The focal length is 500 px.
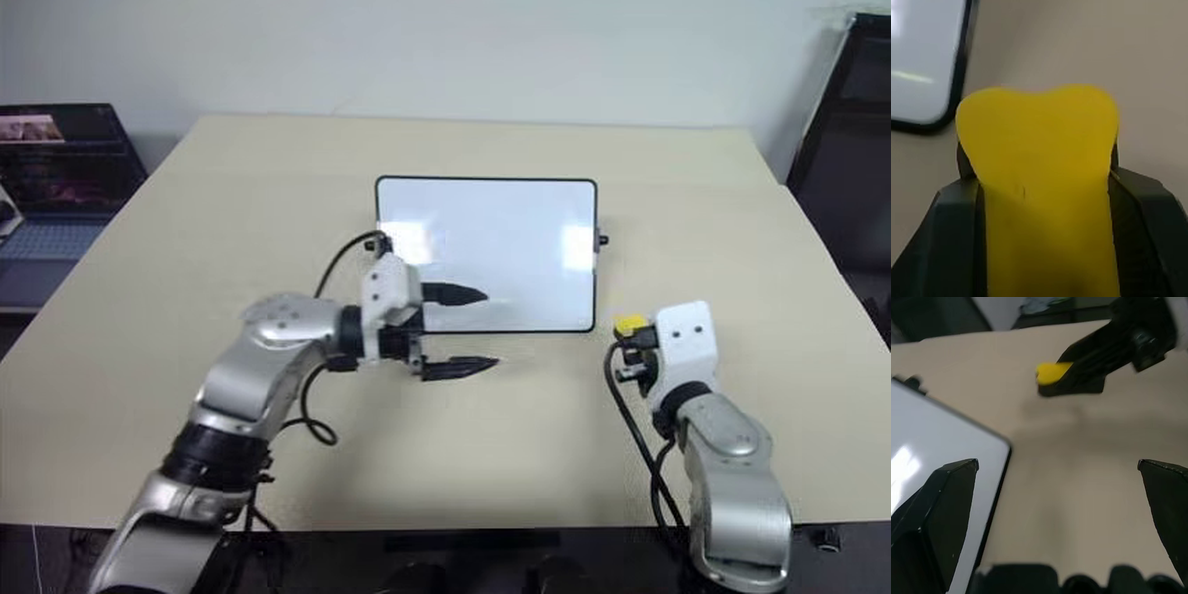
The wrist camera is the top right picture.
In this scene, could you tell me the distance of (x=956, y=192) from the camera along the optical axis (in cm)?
8.7

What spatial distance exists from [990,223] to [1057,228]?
1.2 centimetres

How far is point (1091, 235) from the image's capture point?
89 mm

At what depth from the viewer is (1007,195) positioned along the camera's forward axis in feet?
0.298

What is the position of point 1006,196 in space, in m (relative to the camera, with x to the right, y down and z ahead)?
(-0.006, 0.009, 0.091)

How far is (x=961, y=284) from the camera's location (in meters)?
0.064

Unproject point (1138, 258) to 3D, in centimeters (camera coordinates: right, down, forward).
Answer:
(1.5, 1.7, 7.7)

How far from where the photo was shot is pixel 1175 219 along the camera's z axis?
0.251 feet

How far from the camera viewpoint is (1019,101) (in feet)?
0.332

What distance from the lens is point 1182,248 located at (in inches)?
2.80

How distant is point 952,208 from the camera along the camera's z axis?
0.259 feet

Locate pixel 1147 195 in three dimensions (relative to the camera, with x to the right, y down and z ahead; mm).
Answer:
(17, 8, 82)

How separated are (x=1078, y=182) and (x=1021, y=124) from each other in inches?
0.64

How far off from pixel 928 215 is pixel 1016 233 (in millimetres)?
17

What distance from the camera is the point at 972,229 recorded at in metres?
0.073

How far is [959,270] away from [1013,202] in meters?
0.026
